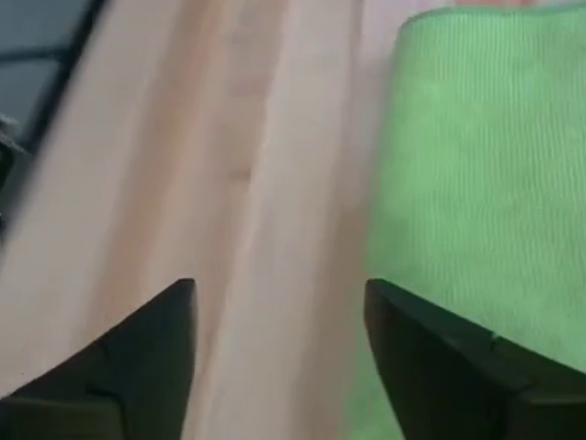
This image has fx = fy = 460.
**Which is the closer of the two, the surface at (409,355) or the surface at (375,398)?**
surface at (409,355)

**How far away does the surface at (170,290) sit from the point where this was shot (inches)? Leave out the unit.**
3.8

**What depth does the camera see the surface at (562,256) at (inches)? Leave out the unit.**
7.3

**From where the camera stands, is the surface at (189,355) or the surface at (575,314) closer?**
surface at (189,355)

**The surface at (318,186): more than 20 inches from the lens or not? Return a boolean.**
False

